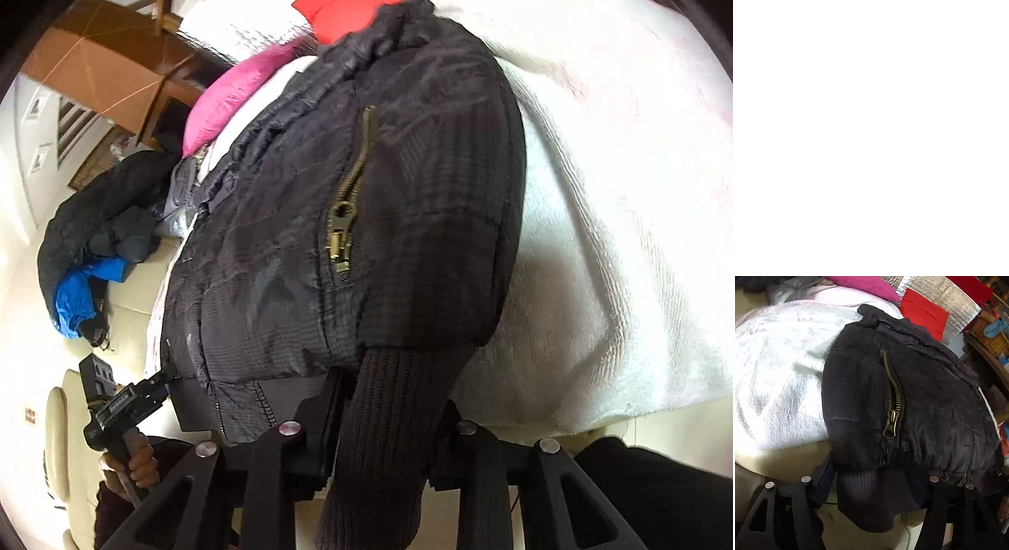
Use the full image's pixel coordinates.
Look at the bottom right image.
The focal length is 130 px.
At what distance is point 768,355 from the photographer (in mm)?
133

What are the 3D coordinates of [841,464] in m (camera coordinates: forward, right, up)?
(0.096, -0.024, -0.041)

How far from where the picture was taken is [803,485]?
0.060m

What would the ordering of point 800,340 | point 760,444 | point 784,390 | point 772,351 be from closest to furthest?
point 760,444
point 784,390
point 772,351
point 800,340

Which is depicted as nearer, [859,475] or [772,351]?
[859,475]

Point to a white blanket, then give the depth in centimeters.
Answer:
[765, 377], 11.6 centimeters

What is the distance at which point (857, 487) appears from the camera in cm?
9.3

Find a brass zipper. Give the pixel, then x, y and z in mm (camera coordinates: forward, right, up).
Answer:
[893,402], at (144, 24, 12)

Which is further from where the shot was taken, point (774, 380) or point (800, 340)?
point (800, 340)

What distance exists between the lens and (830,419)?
108 mm

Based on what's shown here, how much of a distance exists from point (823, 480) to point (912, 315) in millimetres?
953

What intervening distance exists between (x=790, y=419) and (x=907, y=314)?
2.972ft

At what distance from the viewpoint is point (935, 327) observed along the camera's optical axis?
703 mm

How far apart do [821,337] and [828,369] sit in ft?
0.355

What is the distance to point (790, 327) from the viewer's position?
18.4 centimetres

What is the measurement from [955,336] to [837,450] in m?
1.315

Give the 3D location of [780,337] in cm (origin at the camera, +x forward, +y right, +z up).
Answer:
(16.2, -16.4, 14.2)

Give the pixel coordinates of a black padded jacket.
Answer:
(922,406)

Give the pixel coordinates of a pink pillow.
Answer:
(867,286)

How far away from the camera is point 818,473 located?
73mm

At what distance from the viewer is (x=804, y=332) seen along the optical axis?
0.185m
